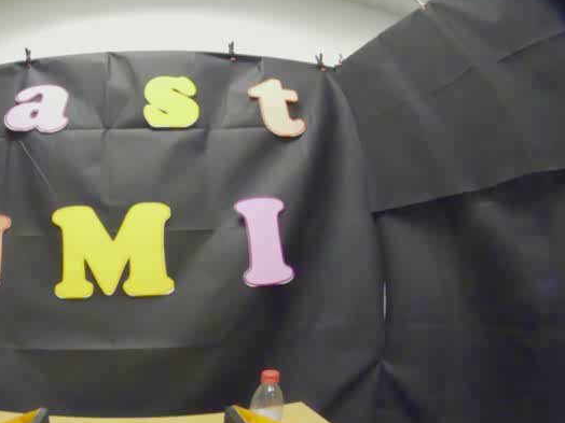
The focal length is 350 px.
Prompt: Work out how far point (x=138, y=26) is from the red cap near (x=269, y=377). Answer in meters. Format: JSON
Response: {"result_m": 1.536}

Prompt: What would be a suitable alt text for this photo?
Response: Colorful cut-out letters hang on a black backdrop behind a table.

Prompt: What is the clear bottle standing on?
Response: A yellowish table

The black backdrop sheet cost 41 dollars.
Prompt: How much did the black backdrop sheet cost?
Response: The black backdrop sheet cost 41 dollars.

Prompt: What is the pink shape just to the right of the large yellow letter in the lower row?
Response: A letter I

Prompt: What's the depth to point (x=419, y=156)? Answer in meters. Format: JSON
Response: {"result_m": 1.070}

